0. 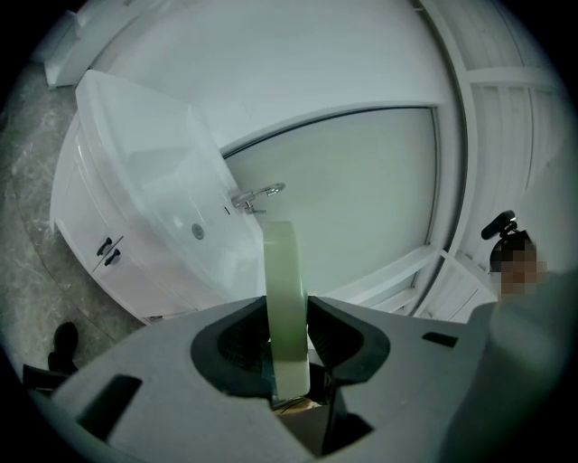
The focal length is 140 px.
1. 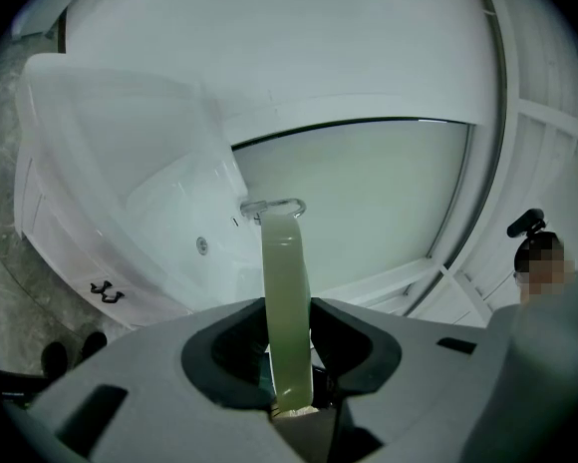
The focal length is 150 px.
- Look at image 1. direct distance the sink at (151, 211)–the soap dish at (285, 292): 41 centimetres
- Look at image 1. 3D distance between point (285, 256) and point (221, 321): 5 centimetres
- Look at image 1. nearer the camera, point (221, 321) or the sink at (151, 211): Point (221, 321)
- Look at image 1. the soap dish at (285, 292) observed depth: 8 centimetres
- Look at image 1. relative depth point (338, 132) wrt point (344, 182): -17 centimetres
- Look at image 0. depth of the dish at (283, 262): 9 centimetres
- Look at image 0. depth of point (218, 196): 54 centimetres
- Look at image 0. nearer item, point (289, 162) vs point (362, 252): Point (289, 162)
